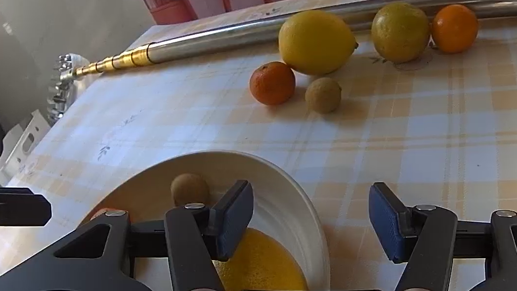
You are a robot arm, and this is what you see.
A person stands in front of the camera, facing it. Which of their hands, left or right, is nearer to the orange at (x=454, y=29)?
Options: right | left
left
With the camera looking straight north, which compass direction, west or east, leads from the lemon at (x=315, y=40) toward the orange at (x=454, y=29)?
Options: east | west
east
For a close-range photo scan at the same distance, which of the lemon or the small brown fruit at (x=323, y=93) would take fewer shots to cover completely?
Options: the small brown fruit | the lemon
the small brown fruit
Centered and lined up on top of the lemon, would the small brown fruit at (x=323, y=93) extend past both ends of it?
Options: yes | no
no
